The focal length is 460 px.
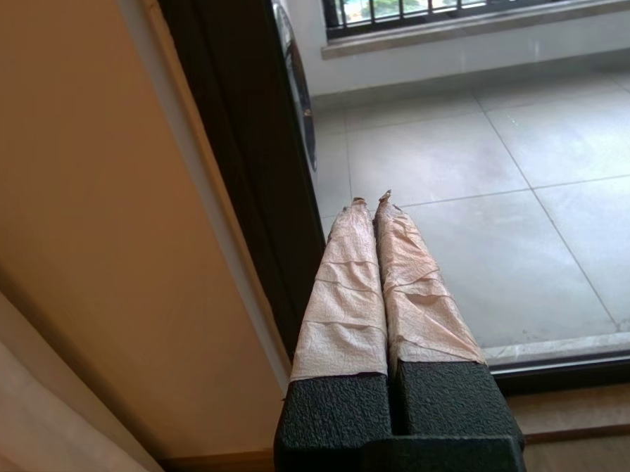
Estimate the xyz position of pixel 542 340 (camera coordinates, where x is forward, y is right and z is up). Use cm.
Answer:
(108.6, 55.0, -25.4)

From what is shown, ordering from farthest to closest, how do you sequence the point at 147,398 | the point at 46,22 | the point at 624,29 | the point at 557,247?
the point at 624,29 > the point at 557,247 > the point at 147,398 > the point at 46,22

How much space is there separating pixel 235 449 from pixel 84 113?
0.737m

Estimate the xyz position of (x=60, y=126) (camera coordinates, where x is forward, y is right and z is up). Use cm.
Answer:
(48.9, -26.6, 11.4)

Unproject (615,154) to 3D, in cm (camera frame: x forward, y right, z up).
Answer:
(158.3, 106.3, 28.9)

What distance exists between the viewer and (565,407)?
0.938m

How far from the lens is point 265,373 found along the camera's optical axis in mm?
763

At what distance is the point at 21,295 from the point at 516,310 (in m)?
1.076

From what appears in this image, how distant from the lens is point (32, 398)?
0.647 metres

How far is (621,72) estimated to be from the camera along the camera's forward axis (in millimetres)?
1994

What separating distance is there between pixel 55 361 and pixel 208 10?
53.8 cm

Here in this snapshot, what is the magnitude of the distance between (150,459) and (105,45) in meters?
0.776

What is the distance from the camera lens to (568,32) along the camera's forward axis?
198.7 cm

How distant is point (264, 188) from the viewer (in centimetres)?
65.0

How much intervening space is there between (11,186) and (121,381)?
40.0cm

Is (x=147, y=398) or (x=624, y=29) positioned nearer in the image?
(x=147, y=398)

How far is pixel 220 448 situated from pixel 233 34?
2.603 feet

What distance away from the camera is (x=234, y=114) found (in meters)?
0.577

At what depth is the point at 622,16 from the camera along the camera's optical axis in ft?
6.346

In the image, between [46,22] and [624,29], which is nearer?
[46,22]

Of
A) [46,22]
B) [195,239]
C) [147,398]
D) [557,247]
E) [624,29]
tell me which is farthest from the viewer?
[624,29]

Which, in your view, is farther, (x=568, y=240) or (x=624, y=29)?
(x=624, y=29)

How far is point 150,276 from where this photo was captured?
2.053 feet
